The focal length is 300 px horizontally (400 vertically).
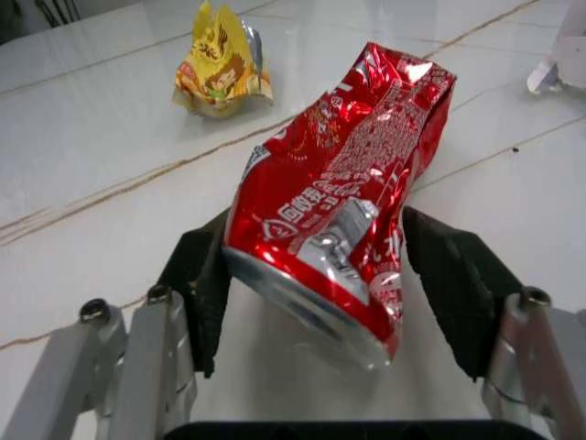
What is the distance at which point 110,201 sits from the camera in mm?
206

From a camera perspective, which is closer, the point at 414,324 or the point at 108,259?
the point at 414,324

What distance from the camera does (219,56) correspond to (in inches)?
10.04

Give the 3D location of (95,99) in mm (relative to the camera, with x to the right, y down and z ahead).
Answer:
(-226, -108, 341)

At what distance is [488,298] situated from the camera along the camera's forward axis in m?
0.083

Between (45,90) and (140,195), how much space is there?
33.6cm

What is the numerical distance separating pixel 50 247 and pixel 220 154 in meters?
0.117

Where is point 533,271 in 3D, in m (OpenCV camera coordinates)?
(0.094, 0.014, 0.114)

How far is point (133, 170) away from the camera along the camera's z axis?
225 mm

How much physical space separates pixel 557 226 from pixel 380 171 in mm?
79

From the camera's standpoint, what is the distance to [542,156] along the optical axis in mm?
148

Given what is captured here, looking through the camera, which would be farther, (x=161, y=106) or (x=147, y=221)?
(x=161, y=106)

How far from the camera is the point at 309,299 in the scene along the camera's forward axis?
0.092 meters

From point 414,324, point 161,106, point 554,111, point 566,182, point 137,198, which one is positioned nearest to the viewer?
point 414,324

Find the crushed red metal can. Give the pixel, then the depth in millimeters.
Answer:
(343,196), 109 millimeters

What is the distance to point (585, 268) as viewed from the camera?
0.364 ft

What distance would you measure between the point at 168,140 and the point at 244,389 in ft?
0.594

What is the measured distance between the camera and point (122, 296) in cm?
15.2
